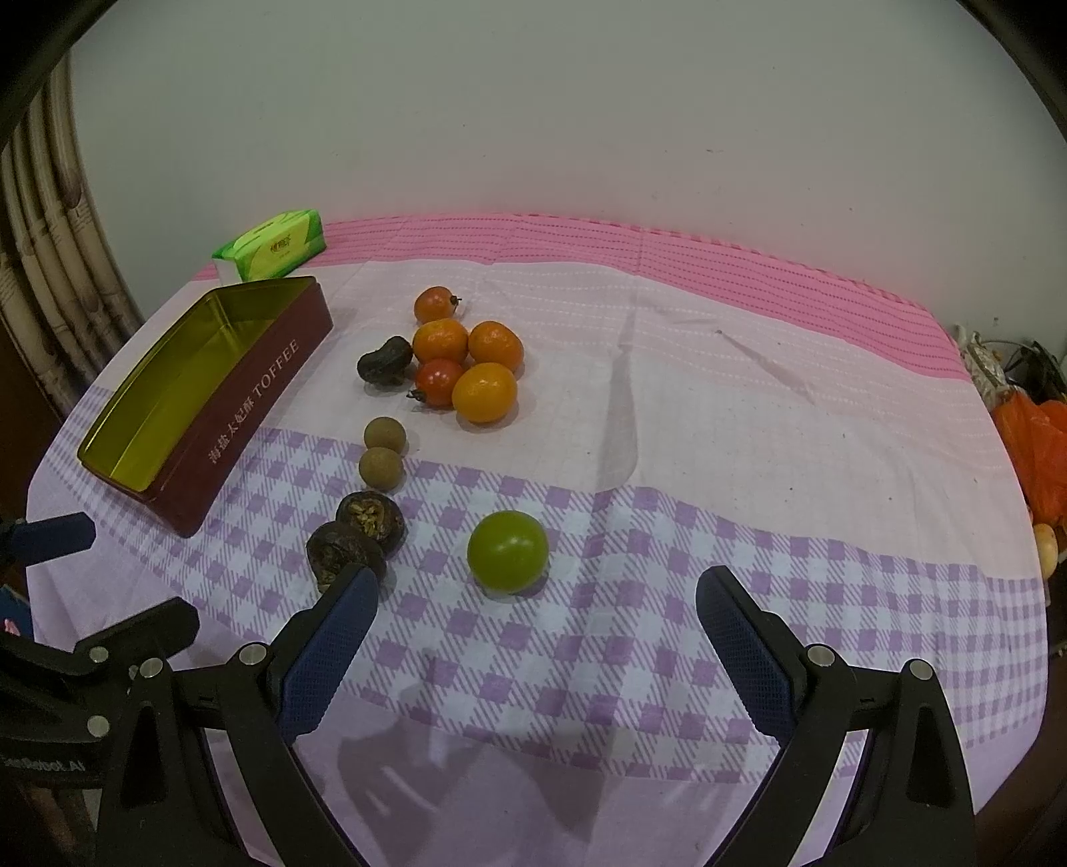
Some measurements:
**Question:** Give the position of the green tissue pack in the camera frame (x right, y down, z forward), in cm.
**Answer:** (-31.7, -25.4, 38.5)

